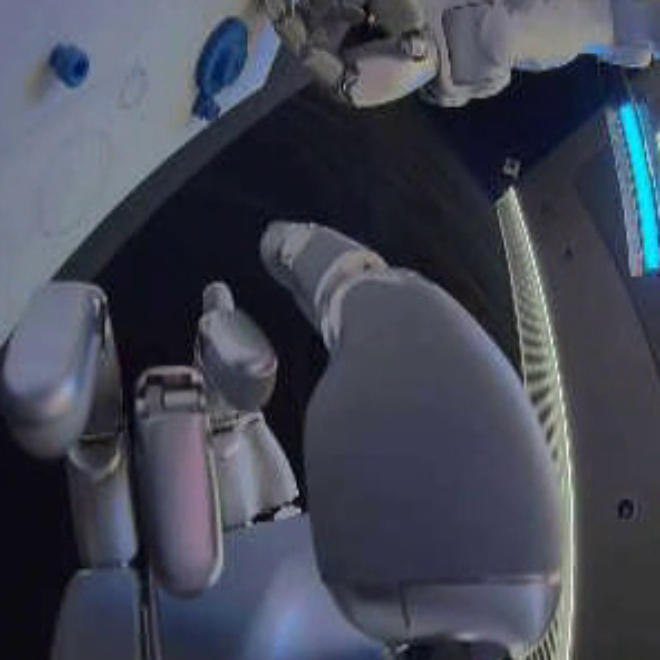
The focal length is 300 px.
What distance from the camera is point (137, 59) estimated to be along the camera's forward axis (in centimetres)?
13.3

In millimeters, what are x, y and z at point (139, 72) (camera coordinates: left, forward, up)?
(120, 143, 137)

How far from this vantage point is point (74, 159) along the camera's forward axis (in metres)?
0.13

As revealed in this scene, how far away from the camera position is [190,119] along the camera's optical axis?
246 millimetres

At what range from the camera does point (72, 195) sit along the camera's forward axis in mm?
148

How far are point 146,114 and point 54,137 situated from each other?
8.6 centimetres

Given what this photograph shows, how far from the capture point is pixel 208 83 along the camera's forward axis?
0.701ft

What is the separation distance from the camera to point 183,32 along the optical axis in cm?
15.6

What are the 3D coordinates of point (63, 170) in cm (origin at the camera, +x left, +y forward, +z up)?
(16.0, 12.7, 8.1)

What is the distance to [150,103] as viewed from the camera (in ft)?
0.57

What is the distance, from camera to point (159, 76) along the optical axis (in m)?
0.16

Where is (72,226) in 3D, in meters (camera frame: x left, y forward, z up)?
(0.188, 0.165, 0.064)

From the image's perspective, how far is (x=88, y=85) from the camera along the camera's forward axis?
0.361 ft

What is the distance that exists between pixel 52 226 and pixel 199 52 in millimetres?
156

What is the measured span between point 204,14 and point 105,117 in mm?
95
